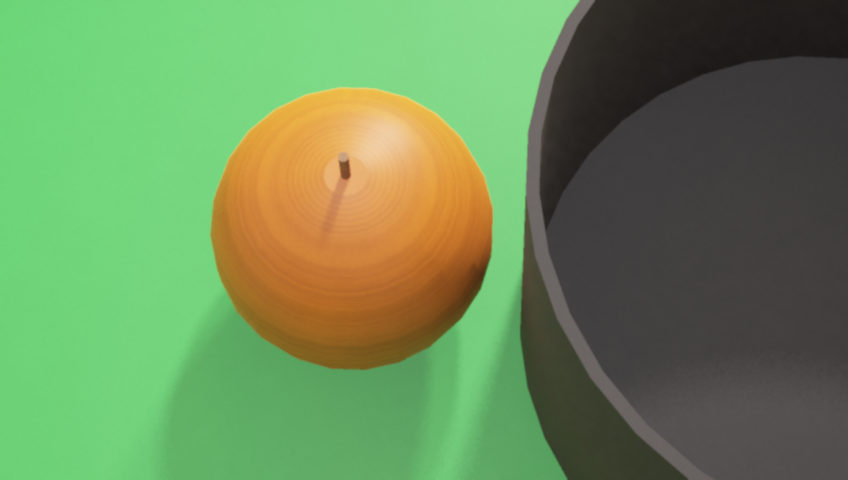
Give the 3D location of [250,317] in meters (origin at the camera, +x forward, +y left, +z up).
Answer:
(0.425, 0.043, -0.019)

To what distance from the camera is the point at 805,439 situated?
0.45m

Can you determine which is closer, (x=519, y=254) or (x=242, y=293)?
(x=242, y=293)

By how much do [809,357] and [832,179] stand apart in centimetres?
5.2

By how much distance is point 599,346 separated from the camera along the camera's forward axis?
1.498ft

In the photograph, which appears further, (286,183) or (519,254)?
(519,254)

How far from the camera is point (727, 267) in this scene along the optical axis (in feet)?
1.52

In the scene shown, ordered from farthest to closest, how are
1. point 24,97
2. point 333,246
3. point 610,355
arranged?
point 24,97
point 610,355
point 333,246

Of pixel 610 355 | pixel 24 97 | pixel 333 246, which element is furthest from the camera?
pixel 24 97

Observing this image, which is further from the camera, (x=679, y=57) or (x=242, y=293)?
(x=679, y=57)

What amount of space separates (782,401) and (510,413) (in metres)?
0.07

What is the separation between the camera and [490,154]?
0.48 m

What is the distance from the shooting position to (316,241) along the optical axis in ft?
1.33

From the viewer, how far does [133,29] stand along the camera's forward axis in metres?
0.50

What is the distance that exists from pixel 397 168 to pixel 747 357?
0.11m

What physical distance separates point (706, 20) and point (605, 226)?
6.1 centimetres

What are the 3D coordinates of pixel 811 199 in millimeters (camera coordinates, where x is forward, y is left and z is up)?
(472, -106, 11)

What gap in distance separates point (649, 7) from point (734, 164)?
66 mm

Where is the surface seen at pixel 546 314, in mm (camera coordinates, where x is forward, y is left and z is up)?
(378, -27, -16)

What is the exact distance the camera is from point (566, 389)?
39.0 cm

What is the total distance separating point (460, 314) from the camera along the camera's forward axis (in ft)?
1.41

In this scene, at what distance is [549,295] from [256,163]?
0.09 metres

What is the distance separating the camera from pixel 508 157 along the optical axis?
18.99 inches
